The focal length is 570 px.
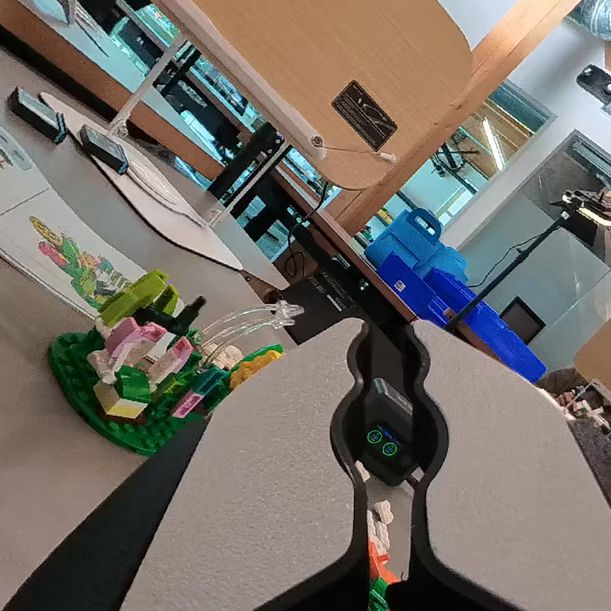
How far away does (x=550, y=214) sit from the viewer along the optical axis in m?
4.030

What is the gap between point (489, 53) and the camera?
120.00 inches

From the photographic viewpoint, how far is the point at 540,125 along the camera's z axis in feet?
13.699

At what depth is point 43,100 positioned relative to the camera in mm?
630

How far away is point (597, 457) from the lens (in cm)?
8.0

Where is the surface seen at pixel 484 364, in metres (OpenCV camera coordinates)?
(0.036, 0.012, 0.104)

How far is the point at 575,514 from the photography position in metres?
0.070

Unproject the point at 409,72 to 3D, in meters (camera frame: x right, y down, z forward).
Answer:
(0.127, -0.257, 0.655)

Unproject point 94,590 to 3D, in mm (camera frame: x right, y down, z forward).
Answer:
(-24, 35, 70)

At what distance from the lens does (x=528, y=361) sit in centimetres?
202.4

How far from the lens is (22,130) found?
1.694 feet

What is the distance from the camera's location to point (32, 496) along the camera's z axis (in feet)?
0.667
